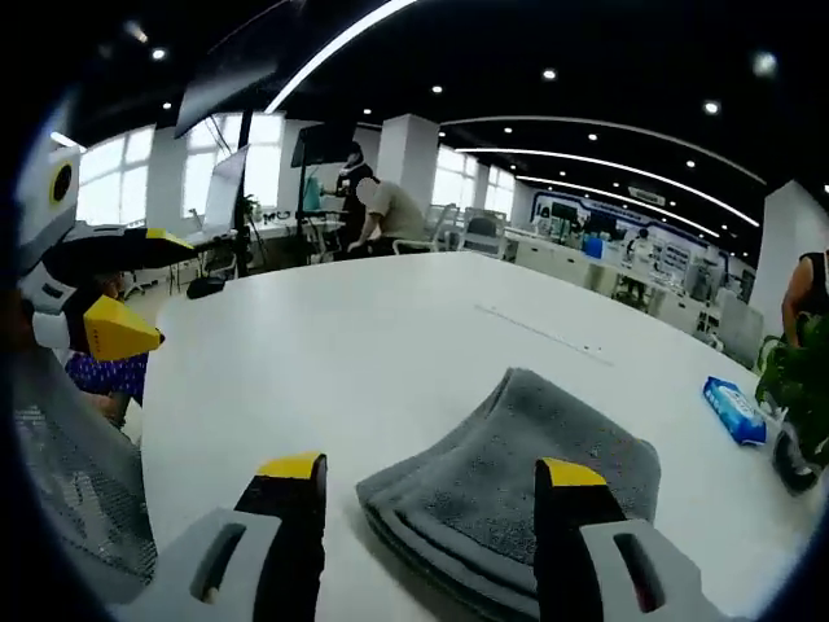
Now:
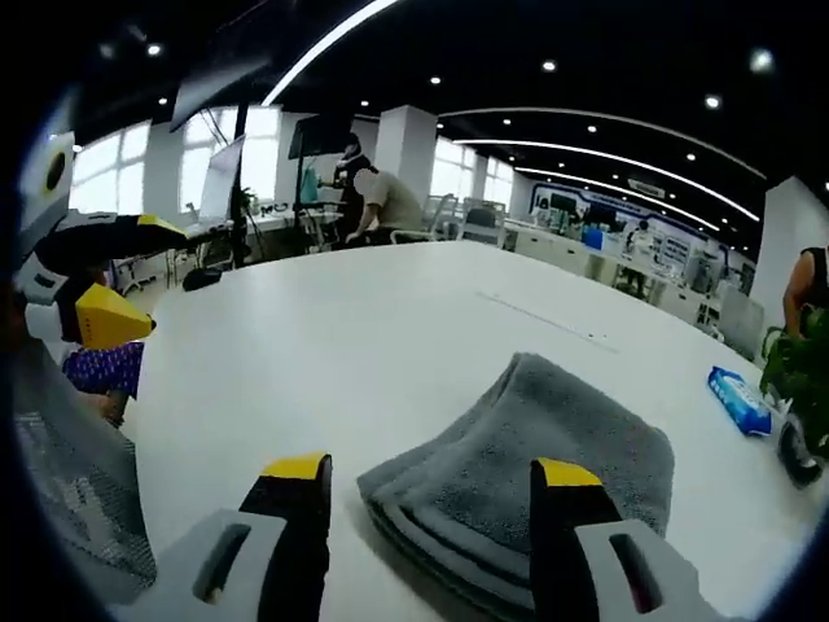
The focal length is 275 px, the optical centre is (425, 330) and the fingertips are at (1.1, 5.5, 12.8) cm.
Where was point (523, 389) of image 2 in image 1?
[514, 403]
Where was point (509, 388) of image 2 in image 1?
[501, 401]
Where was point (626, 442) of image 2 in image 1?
[611, 455]
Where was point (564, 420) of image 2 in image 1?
[552, 433]
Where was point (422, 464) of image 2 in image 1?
[416, 472]
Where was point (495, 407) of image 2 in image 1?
[487, 420]
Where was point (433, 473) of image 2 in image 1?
[426, 481]
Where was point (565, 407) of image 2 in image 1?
[553, 421]
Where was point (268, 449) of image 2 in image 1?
[266, 451]
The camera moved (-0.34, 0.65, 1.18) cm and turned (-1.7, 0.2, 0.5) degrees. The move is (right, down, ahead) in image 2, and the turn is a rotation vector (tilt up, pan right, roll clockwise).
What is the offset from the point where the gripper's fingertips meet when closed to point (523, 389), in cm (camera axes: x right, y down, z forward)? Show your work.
In image 1: (514, 403)
Lens distortion: small
Without the rotation = (514, 403) rotated by (1.7, -0.2, -0.5) degrees = (513, 393)
Parallax in x = 513 - 523 = -10 px
Pixels from centre = 513 - 425 = 88 px
Depth = (focal length × move right - pixels from centre × move ahead) / parallax = (275 × (-0.34) - 88 × 1.18) / (-10) = (-93.5 - 103.84) / (-10) = -197.34 / (-10) = 19.7 cm
Right of the camera ≈ 7.5 cm
Down from the camera ≈ 4.5 cm
Offset = (right, down, depth) - fingertips = (7.5, 4.5, 19.7) - (1.1, 5.5, 12.8) = (6.4, -1.0, 6.9) cm
Would the fingertips close on that exact spot? no
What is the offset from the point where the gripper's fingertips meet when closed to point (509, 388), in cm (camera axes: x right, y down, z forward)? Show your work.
In image 1: (501, 401)
Lens distortion: small
Without the rotation = (501, 401) rotated by (1.7, -0.2, -0.5) degrees = (500, 392)
Parallax in x = 500 - 509 = -9 px, too small to triangulate
Depth ≈ 19.4 cm
Right of the camera ≈ 6.2 cm
Down from the camera ≈ 4.2 cm
Offset = (right, down, depth) - fingertips = (6.2, 4.2, 19.4) - (1.1, 5.5, 12.8) = (5.1, -1.3, 6.6) cm
Would the fingertips close on that exact spot? no
